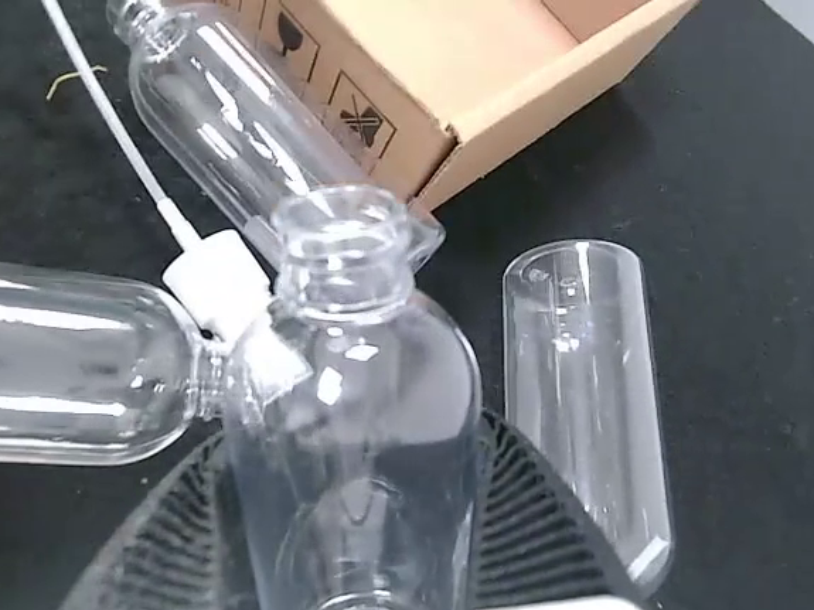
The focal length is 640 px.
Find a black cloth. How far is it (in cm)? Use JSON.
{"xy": [698, 166], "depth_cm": 26.5}
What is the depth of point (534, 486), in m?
0.105
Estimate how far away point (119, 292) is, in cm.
13.8
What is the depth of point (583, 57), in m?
0.184
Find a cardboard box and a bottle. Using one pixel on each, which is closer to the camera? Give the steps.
Cardboard box: pixel (484, 84), depth: about 23.3 cm
Bottle: pixel (207, 92), depth: about 15.7 cm
Depths: 15.7 < 23.3
Closer: bottle
